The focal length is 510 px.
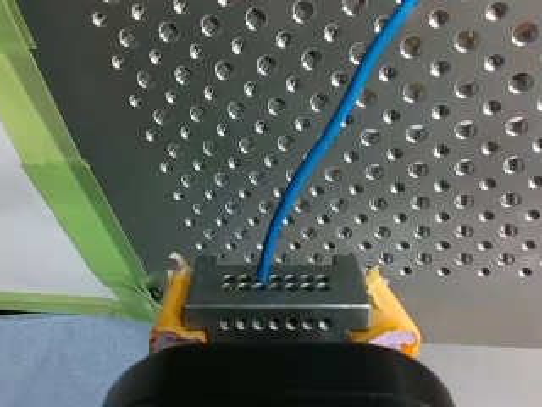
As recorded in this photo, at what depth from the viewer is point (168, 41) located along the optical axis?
229mm

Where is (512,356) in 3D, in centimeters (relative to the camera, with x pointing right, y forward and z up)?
(15.7, 33.3, -10.0)

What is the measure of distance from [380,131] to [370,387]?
0.531 feet

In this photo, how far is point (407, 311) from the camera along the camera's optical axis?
0.316 meters

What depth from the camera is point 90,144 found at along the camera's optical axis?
0.282 m

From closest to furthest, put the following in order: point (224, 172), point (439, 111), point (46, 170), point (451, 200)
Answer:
1. point (439, 111)
2. point (451, 200)
3. point (224, 172)
4. point (46, 170)

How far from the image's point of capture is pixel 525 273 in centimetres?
27.6

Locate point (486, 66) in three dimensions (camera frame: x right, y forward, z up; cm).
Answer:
(8.6, 20.6, 5.4)

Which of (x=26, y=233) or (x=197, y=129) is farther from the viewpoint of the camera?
(x=26, y=233)

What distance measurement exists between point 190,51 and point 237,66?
0.073 ft

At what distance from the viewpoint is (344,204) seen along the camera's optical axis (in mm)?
272

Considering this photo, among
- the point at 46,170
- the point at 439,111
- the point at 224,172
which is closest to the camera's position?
the point at 439,111

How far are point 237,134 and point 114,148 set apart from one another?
7.4 centimetres

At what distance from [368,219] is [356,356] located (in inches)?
7.06

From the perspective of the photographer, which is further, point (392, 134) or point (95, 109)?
point (95, 109)

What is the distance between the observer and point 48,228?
0.343m

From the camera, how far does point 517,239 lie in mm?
259

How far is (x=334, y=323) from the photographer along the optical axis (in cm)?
12.4

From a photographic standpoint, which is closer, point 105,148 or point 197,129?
point 197,129

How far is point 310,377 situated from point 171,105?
18.6 centimetres

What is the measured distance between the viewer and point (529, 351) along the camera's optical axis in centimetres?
32.5

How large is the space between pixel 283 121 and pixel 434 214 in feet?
0.297

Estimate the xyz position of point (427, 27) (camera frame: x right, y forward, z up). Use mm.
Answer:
(61, 201, 68)
